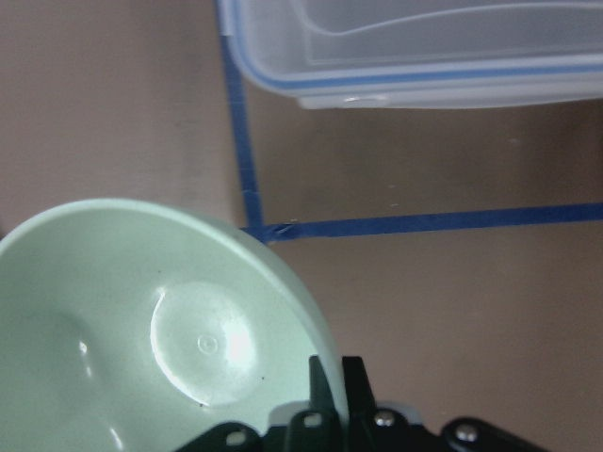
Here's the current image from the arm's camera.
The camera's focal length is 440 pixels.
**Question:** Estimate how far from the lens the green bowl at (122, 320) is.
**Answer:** Around 18.4 cm.

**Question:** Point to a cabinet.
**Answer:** Cabinet not visible.

